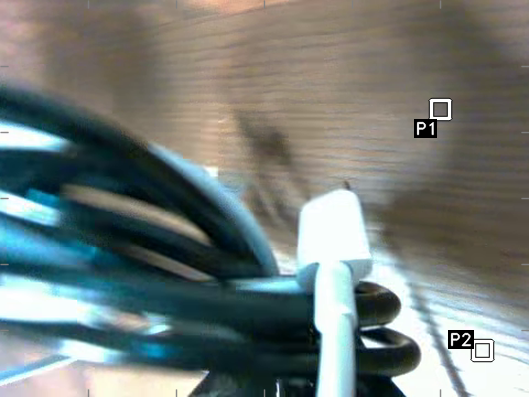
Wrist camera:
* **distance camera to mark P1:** 12.0 centimeters
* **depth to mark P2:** 11.2 centimeters
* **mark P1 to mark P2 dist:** 8.1 centimeters
